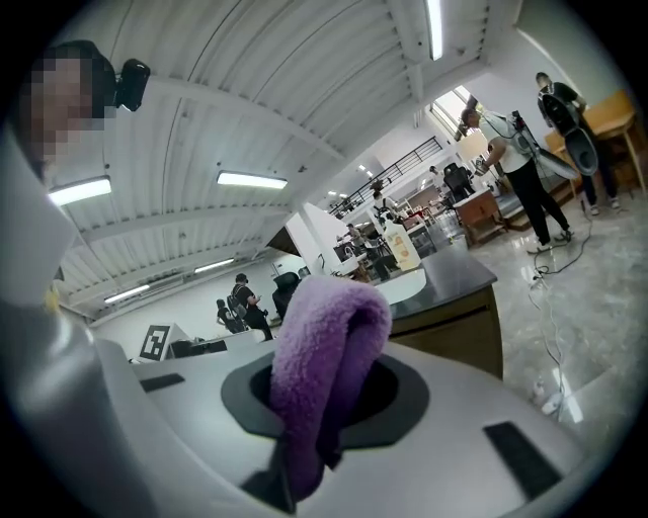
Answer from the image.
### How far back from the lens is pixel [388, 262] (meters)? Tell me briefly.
Roughly 2.37 m from the viewpoint.

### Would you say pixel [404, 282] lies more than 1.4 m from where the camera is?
no

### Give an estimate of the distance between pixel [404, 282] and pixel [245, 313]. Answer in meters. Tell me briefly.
Roughly 2.53 m.

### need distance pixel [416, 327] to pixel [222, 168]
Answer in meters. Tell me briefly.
It comes to 2.73 m.

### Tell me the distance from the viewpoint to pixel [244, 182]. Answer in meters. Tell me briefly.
That's 1.91 m.

